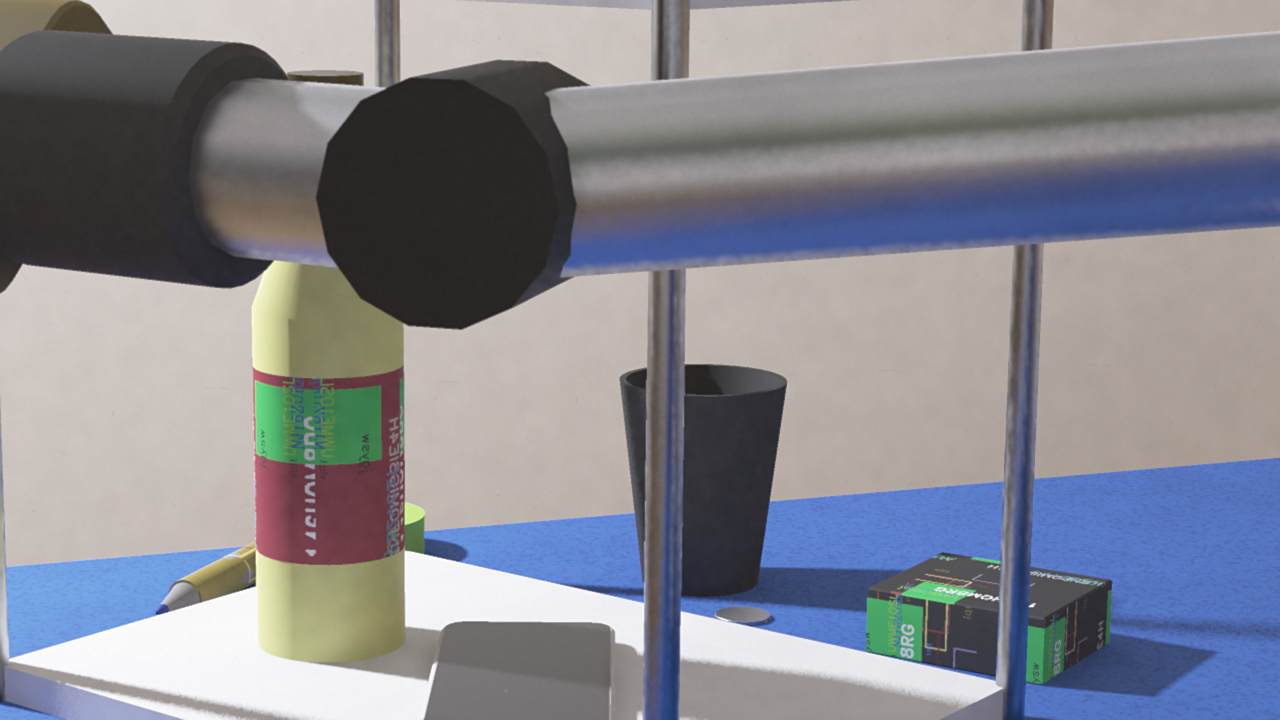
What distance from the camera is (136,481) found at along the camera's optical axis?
3556 mm

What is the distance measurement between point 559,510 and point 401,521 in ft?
8.730

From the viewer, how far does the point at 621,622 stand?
3.510 ft

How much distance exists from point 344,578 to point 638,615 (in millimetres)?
140

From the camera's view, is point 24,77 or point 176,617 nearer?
point 24,77

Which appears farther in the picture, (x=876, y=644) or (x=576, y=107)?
(x=876, y=644)

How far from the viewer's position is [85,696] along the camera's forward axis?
97.3 centimetres

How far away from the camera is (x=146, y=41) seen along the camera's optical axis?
645mm

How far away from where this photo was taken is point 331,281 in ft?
3.240

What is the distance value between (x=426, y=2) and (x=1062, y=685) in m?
2.592

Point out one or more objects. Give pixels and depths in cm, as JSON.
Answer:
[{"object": "bottle", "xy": [327, 462], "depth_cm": 99.5}, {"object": "coin", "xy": [743, 615], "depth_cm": 112.5}]

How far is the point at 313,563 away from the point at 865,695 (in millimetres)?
222

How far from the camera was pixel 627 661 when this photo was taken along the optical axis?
1.017 metres

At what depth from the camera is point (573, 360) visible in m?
3.643

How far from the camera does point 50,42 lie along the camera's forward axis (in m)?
0.653

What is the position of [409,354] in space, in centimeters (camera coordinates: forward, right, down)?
(359.6, -32.6, -0.8)

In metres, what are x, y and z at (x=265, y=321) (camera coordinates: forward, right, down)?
(0.995, -0.146, -0.015)

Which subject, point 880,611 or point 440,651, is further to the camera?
point 880,611
